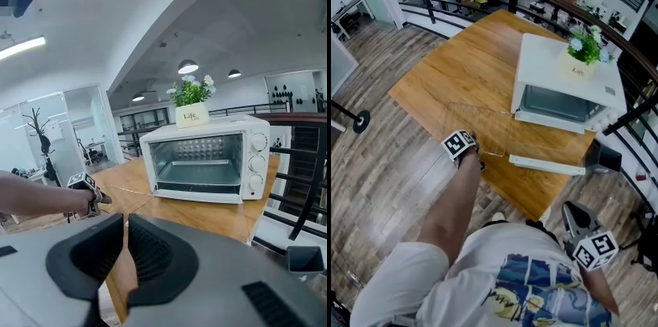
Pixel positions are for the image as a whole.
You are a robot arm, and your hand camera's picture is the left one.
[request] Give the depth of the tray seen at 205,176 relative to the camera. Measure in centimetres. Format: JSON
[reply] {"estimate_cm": 51.6}
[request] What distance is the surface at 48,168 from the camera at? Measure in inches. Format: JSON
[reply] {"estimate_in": 49.1}
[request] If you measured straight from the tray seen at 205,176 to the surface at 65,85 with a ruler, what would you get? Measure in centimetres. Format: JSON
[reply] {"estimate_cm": 338.4}
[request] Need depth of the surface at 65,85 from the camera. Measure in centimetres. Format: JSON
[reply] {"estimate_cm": 190.9}
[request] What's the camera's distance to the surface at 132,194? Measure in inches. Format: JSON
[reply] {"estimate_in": 23.1}
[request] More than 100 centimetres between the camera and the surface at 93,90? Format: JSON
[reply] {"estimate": true}
